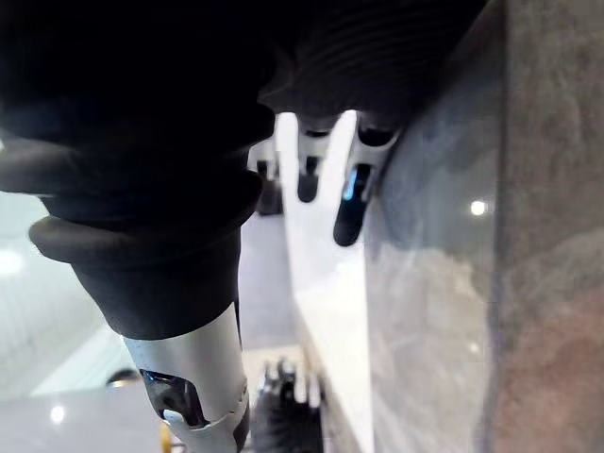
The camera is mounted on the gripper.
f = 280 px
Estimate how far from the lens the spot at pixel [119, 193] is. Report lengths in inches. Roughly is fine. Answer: 2 inches
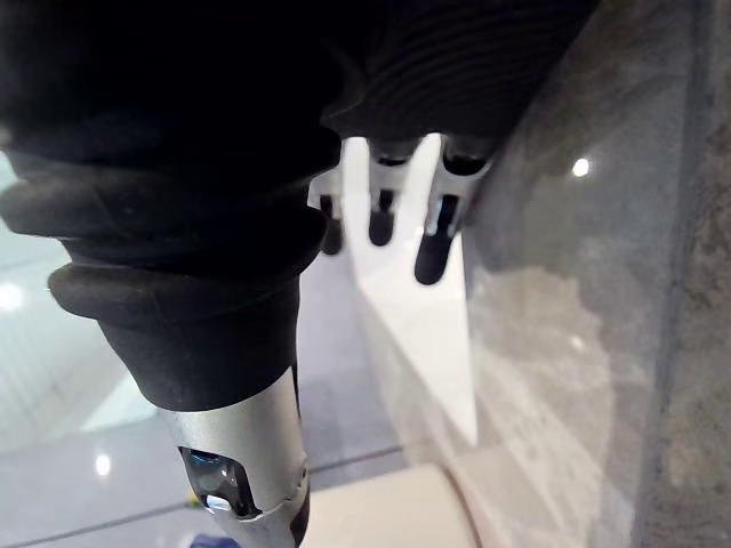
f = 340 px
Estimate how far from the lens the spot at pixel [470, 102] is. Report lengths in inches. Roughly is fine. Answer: 3 inches
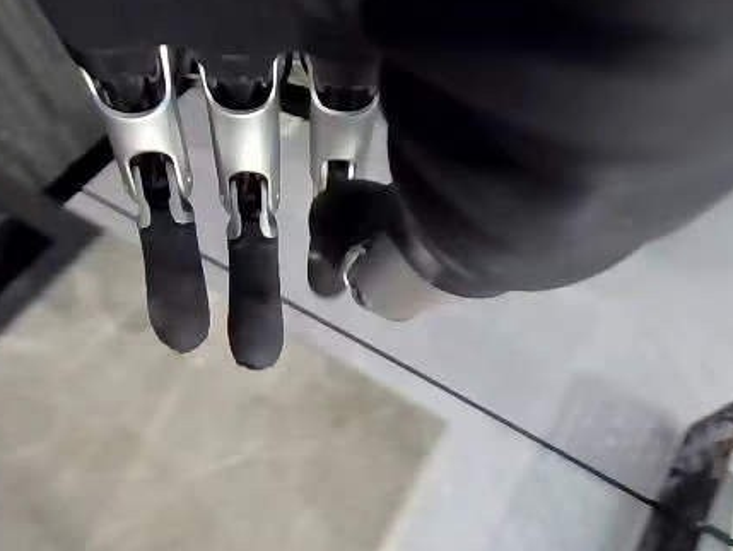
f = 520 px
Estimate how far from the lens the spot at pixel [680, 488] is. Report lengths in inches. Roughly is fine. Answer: 20 inches
